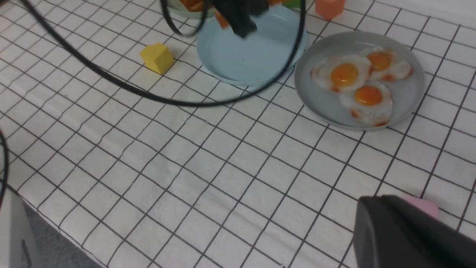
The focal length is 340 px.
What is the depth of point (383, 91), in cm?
49.6
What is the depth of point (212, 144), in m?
0.497
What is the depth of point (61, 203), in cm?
48.2
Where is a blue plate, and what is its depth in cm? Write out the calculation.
Position in the image: (245, 60)
Edges: (199, 58), (294, 40)
Size in pixels = √((294 − 199)² + (58 − 40)²) = 97 px
Actual size ≈ 16.5 cm
Distance from the camera = focal length × actual size ÷ size in pixels = 340 × 16.5 ÷ 97 = 57.8 cm
